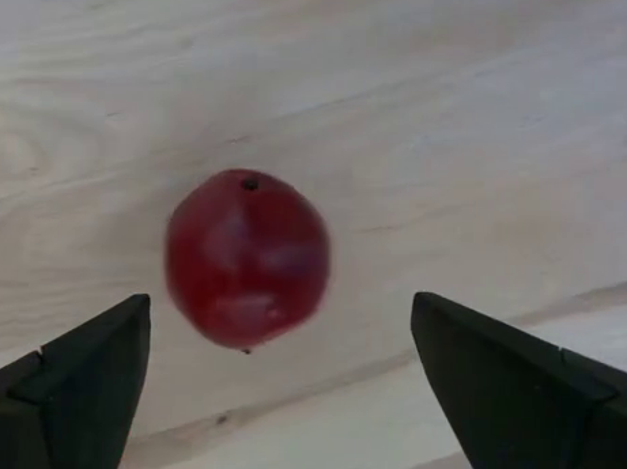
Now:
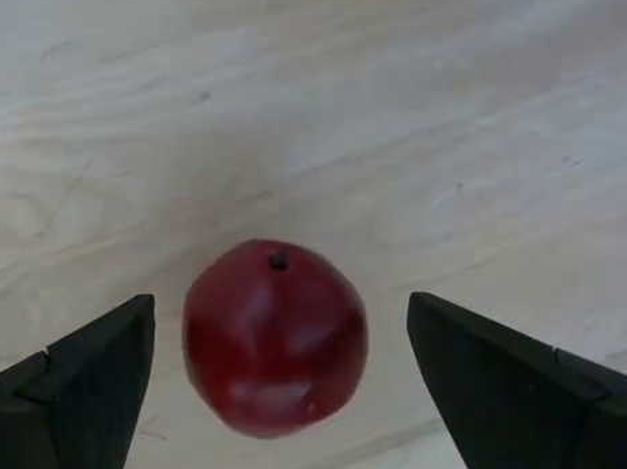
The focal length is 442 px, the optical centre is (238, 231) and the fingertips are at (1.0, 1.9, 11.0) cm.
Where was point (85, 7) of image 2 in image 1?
out of view
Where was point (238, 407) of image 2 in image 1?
[211, 315]
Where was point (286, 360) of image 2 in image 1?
[255, 274]
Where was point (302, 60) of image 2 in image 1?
[281, 14]
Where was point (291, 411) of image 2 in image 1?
[260, 319]
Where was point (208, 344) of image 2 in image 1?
[185, 261]
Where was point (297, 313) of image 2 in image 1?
[266, 230]
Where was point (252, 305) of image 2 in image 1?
[225, 222]
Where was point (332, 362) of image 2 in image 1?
[298, 277]
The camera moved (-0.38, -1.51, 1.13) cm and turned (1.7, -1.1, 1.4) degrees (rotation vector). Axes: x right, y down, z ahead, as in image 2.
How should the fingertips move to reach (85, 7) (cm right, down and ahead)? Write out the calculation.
Same point in image 1: out of view, so can't triangulate
Depth: about 12.1 cm
Right of the camera = (x - centre x) * depth / focal length = (85 - 238) * 12.1 / 442 = -4.2 cm
Down from the camera = (y - centre y) * depth / focal length = (7 - 231) * 12.1 / 442 = -6.1 cm
Offset = (right, down, depth) - fingertips = (-4.2, -6.1, 12.1) - (1.0, 1.9, 11.0) = (-5.2, -8.0, 1.1) cm
Between the fingers? no
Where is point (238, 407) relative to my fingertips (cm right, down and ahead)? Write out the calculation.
Same point in image 1: (211, 315)
Lens distortion: small
With the camera's turn undone = (211, 315) rotated by (-1.7, 1.1, -1.4) degrees = (222, 329)
Shift in y = 329 - 407 = -78 px
Pixels from centre = 329 - 231 = 98 px
Depth = (focal length * move down - pixels from centre * move ahead) / shift = (442 * (-1.51) - 98 * 1.13) / (-78) = (-667.42 - 110.74) / (-78) = -778.16 / (-78) = 10.0 cm
Right of the camera = (x - centre x) * depth / focal length = (238 - 238) * 10.0 / 442 = 0.0 cm
Down from the camera = (y - centre y) * depth / focal length = (407 - 231) * 10.0 / 442 = 4.0 cm
Offset = (right, down, depth) - fingertips = (0.0, 4.0, 10.0) - (1.0, 1.9, 11.0) = (-1.0, 2.1, -1.0) cm
Between the fingers? maybe
